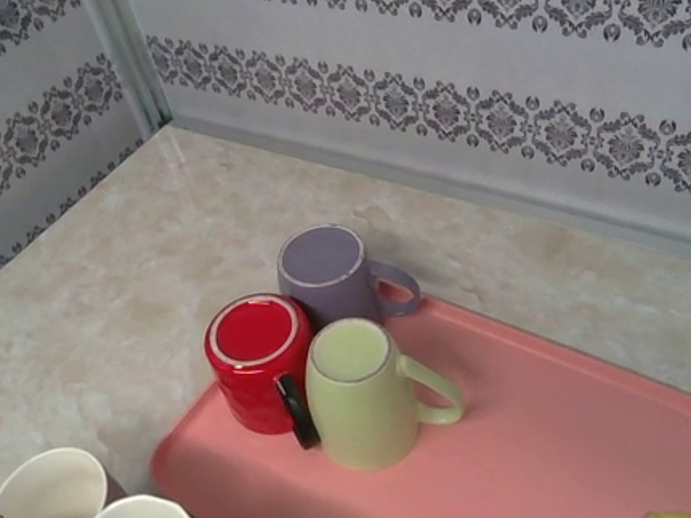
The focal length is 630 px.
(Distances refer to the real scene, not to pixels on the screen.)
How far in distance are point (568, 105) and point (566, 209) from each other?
0.11 metres

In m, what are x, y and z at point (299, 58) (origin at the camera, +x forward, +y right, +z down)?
(0.733, -0.053, -0.226)

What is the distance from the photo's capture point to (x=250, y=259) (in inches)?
26.30

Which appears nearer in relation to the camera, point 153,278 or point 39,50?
point 153,278

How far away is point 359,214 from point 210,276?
17.3 centimetres

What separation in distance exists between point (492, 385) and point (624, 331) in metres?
0.12

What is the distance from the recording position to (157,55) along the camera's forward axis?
2.826ft

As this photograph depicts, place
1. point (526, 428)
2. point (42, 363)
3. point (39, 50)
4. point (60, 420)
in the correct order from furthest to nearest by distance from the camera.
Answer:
1. point (39, 50)
2. point (42, 363)
3. point (60, 420)
4. point (526, 428)

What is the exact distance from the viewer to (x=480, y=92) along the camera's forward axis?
637 millimetres

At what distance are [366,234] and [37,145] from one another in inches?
17.76

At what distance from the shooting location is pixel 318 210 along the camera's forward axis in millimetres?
706

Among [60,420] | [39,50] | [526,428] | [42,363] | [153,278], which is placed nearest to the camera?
[526,428]

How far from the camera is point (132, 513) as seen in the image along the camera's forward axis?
0.37 m

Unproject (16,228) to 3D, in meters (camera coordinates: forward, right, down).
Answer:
(0.801, -0.425, -0.039)

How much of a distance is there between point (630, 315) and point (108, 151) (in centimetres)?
70.7

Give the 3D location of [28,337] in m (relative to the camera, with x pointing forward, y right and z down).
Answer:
(0.637, -0.330, 0.082)

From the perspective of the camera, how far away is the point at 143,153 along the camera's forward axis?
2.778 ft

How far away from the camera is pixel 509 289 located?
588 mm

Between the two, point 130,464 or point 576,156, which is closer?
point 130,464

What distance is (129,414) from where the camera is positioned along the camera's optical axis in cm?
55.0

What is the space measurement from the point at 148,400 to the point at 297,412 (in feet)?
0.56

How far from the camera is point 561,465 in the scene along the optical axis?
1.505 ft

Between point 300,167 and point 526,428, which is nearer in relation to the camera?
point 526,428
